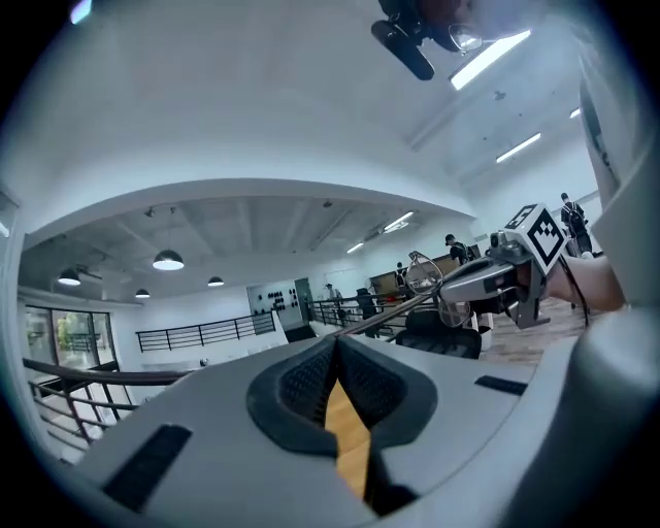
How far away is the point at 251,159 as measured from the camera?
102.1 centimetres

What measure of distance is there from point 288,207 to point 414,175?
3006 millimetres

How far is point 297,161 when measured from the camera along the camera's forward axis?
1.209 m

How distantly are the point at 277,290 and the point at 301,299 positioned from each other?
1.189m

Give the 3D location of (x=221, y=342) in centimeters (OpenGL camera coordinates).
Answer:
(-435.9, -320.9, -495.8)

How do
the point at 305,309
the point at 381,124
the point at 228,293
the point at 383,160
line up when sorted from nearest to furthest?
1. the point at 383,160
2. the point at 381,124
3. the point at 228,293
4. the point at 305,309

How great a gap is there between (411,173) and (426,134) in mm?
1094

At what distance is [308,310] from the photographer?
22.227 ft

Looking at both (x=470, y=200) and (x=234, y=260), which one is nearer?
(x=470, y=200)

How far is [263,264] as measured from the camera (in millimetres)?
6219

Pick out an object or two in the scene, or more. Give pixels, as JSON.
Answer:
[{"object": "glasses", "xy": [424, 272]}]

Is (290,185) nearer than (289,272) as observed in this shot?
Yes

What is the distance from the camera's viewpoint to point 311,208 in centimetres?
421.8

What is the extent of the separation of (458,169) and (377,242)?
4172 millimetres

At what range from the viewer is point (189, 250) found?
4.017 metres

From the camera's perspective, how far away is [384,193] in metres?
1.637

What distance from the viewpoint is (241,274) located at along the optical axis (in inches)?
225.07

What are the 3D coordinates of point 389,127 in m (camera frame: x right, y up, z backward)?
(1.016, 2.391, -2.168)
